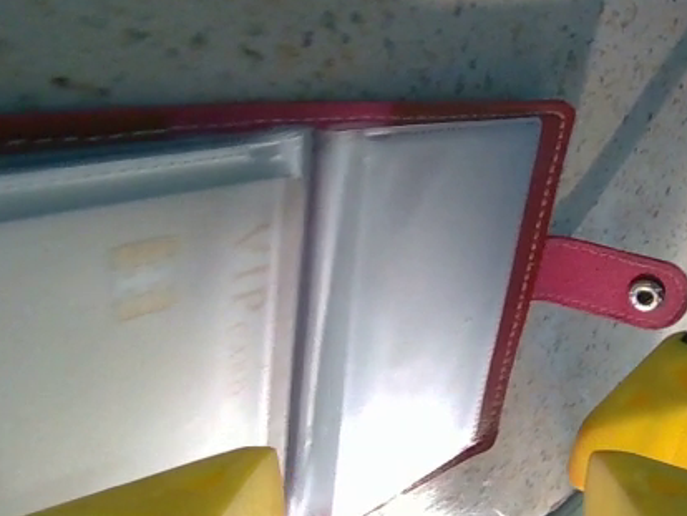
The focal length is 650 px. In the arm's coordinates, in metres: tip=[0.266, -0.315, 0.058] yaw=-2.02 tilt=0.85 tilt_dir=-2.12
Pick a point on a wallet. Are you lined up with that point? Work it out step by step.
Wallet: pixel (136, 292)
Spot straight below the gripper: (284, 373)
Gap right in the image ≈ -0.020 m
Gap up in the image ≈ 0.028 m
Image right, in the arm's axes = (cos(yaw), sin(yaw)) = (cos(-2.02), sin(-2.02)) = (-0.434, -0.901)
Image up, in the arm's axes = (-sin(yaw), cos(yaw)) = (0.901, -0.434)
Move = gap right × image right + gap up × image up = -0.020 × (-0.434, -0.901) + 0.028 × (0.901, -0.434) = (0.034, 0.006) m
Target = tip + move = (0.266, -0.315) + (0.034, 0.006) = (0.300, -0.309) m
Length of the move = √(0.034² + 0.006²) = 0.035 m
Lined up (within 0.02 m)? 0.035 ≥ 0.02, so no
